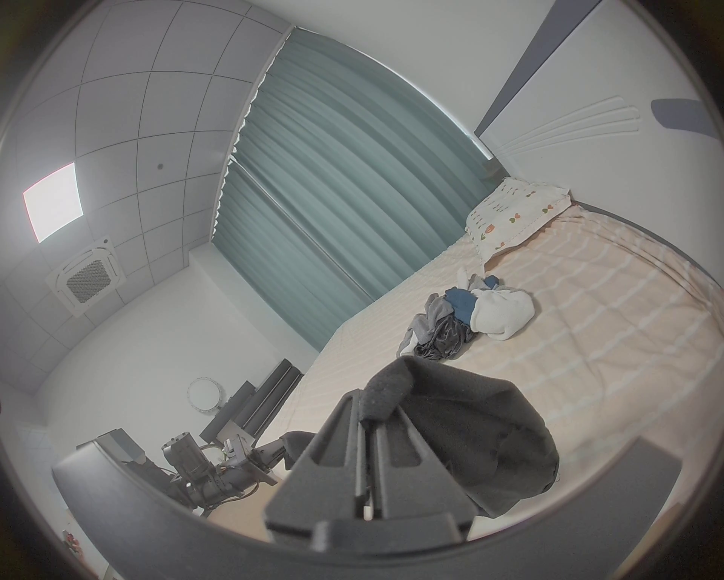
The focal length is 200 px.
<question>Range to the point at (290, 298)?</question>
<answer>It's roughly 2.82 m from the lens.</answer>
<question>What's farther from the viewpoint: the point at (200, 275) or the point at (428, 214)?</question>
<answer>That's the point at (200, 275).</answer>
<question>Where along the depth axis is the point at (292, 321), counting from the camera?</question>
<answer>The camera is 3.12 m from the point at (292, 321).</answer>
